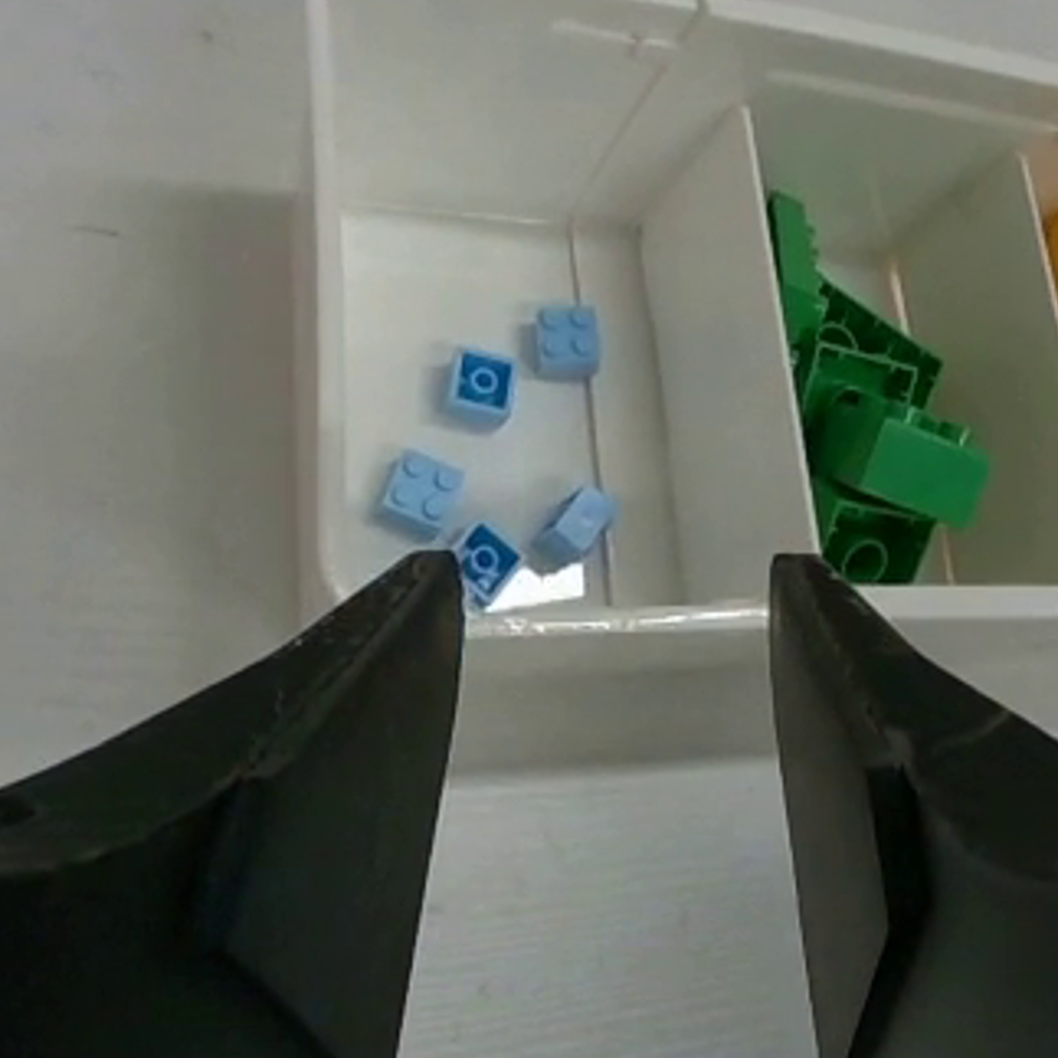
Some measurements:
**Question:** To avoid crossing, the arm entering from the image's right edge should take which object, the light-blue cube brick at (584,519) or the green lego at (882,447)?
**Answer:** The green lego

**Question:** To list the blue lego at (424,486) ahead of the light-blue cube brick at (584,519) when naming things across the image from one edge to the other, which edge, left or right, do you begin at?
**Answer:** Left

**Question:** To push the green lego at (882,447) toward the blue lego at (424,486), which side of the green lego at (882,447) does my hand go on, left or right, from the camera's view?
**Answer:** Right

